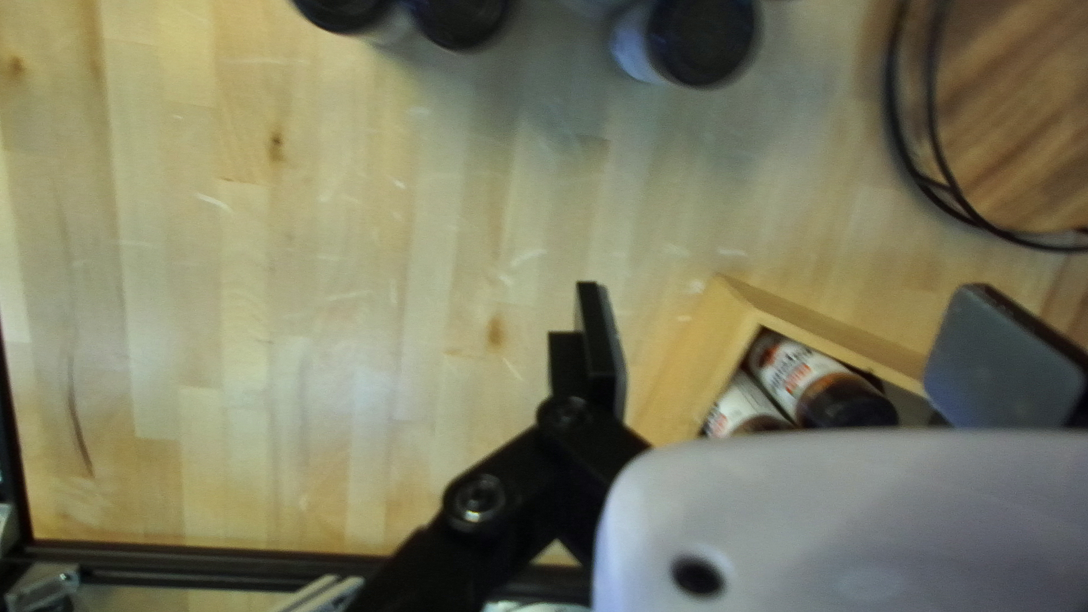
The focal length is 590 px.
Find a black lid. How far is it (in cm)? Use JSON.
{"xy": [700, 30], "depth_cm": 24.5}
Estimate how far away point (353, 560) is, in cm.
45.4
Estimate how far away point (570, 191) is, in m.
0.374
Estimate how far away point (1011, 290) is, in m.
0.426
